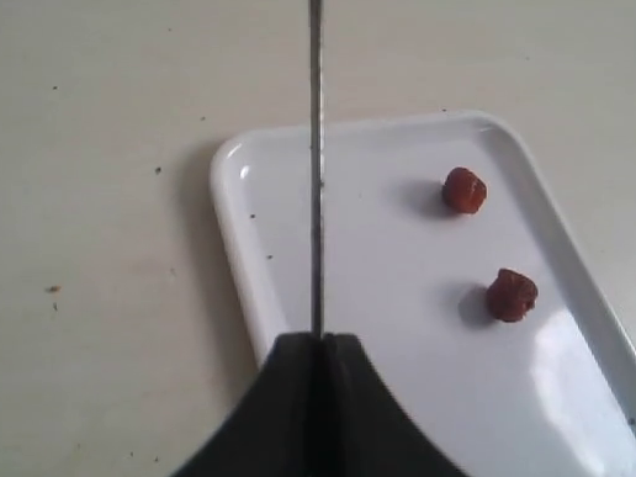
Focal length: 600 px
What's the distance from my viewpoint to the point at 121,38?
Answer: The camera is 0.318 metres from the point at 121,38.
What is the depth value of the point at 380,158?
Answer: 0.333 metres or so.
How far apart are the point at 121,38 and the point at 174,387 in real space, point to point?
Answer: Looks like 0.186 metres.
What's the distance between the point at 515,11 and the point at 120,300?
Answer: My estimate is 0.348 metres.
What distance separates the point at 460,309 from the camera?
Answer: It's about 0.305 metres away.
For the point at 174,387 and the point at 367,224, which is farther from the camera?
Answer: The more distant is the point at 367,224.
